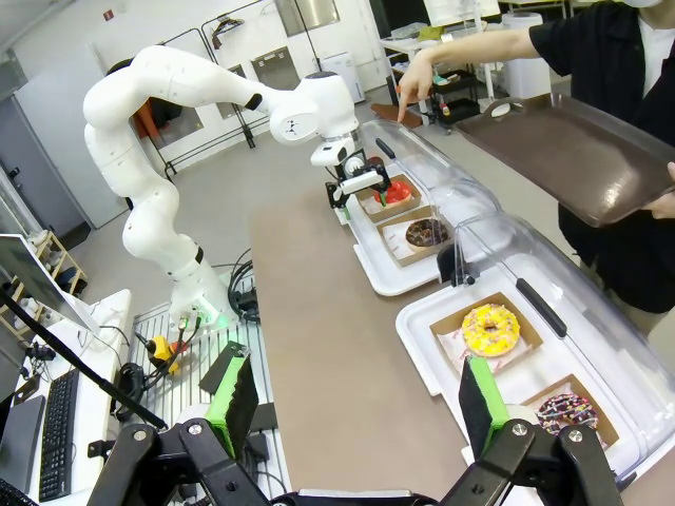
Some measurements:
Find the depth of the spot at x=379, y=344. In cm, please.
Looks like 66.8 cm.
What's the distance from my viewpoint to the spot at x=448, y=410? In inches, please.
It's 21.2 in away.
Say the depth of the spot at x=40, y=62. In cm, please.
Approximately 257.6 cm.
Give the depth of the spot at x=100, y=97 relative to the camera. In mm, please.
Estimated at 625 mm.
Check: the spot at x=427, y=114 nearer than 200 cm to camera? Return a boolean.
False
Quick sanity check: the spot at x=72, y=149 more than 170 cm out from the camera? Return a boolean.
True
